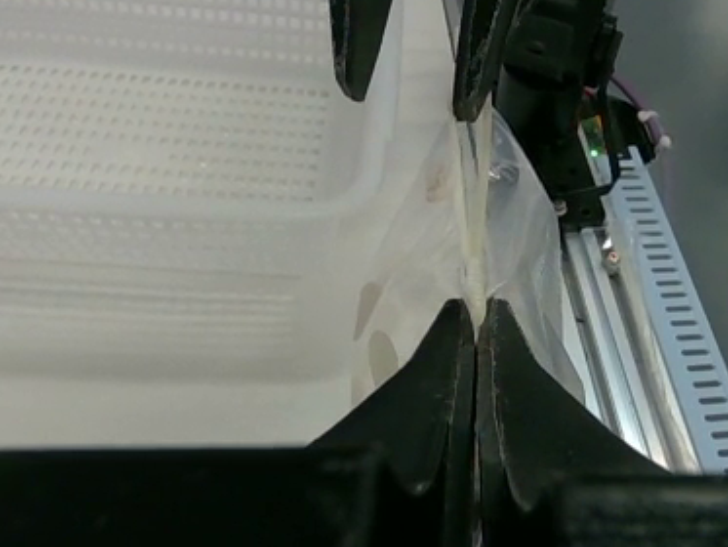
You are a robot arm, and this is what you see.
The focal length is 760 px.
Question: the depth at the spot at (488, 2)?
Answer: 0.159 m

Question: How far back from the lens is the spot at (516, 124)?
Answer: 0.535 m

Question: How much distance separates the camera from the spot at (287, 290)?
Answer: 0.486 m

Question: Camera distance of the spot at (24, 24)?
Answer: 0.595 m

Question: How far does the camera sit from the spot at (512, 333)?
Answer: 0.121 m

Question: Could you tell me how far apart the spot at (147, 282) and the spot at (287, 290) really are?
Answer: 0.084 m

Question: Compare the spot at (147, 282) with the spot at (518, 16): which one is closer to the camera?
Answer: the spot at (518, 16)

